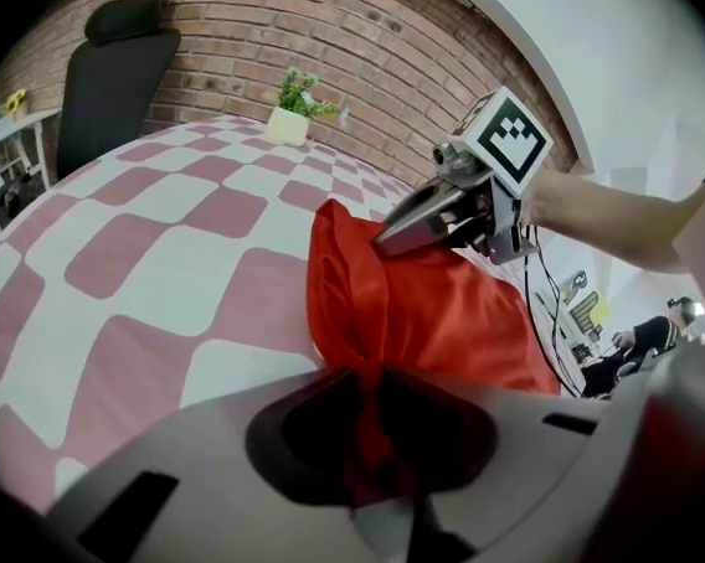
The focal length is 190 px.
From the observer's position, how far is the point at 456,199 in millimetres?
137

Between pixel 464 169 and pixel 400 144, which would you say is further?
pixel 400 144

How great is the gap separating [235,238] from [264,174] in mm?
156

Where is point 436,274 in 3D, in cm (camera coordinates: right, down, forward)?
(7.8, -0.6, 16.5)

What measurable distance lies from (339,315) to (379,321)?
0.092 ft

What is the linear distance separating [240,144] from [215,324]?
36.6cm

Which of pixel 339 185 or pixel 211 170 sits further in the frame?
pixel 339 185

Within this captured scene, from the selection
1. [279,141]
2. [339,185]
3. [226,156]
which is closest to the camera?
[226,156]

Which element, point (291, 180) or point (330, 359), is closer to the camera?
point (330, 359)

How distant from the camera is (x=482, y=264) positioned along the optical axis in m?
0.419

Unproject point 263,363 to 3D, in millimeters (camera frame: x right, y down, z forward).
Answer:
(-52, 48, 100)

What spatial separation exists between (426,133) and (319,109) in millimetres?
392

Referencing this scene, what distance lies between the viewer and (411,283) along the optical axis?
0.157 metres

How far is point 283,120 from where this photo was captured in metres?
0.337

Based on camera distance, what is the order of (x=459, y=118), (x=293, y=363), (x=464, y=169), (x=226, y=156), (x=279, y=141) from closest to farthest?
(x=293, y=363)
(x=464, y=169)
(x=226, y=156)
(x=279, y=141)
(x=459, y=118)

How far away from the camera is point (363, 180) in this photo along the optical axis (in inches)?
16.45

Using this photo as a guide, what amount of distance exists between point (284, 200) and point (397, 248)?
15.2cm

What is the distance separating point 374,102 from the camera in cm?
44.0

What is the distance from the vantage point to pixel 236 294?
4.67 inches

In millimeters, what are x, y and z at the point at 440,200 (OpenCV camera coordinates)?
(76, -72, 147)

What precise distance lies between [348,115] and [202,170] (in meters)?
0.503

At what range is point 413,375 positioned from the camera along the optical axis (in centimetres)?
8.2

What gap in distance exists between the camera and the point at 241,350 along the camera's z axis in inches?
3.88
